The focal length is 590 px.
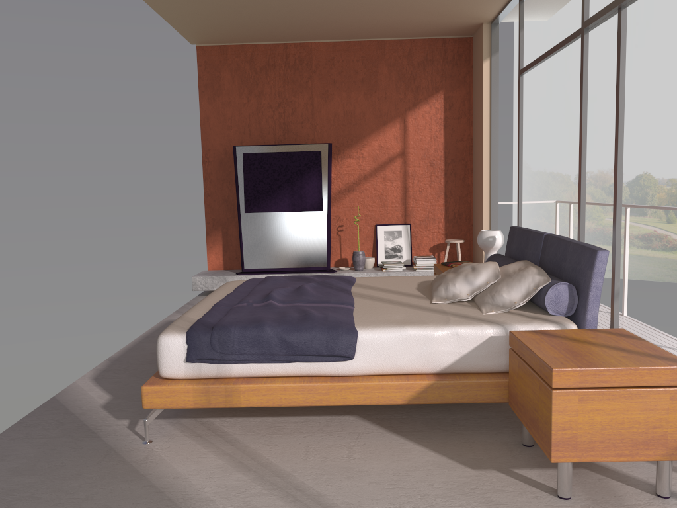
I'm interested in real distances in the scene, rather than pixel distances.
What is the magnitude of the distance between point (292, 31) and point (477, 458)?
562cm

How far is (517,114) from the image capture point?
23998 millimetres

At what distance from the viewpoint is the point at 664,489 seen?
238 centimetres

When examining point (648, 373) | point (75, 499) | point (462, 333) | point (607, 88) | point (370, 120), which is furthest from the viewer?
point (607, 88)

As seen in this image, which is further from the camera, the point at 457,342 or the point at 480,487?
the point at 457,342

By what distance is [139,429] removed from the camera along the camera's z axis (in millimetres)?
3233

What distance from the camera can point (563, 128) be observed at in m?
22.8

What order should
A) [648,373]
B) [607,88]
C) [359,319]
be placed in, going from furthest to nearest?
[607,88] > [359,319] > [648,373]

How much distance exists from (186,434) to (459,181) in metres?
5.36

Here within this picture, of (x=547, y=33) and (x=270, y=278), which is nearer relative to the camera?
(x=270, y=278)

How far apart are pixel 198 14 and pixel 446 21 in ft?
9.05

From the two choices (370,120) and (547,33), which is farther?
(547,33)

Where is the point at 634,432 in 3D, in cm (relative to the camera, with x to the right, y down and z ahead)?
(117, 71, 232)

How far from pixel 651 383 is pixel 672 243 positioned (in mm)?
21349

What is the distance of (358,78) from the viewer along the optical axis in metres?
7.44

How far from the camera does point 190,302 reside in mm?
6954

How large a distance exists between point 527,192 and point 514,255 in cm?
2075

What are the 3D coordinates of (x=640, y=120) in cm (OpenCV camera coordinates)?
(1084, -481, 2106)

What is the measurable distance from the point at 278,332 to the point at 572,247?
175 cm

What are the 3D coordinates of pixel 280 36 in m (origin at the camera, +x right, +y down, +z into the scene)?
(-0.70, -2.65, 7.13)

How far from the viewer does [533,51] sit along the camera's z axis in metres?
23.3

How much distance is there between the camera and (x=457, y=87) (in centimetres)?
743

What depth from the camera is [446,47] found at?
7.38m
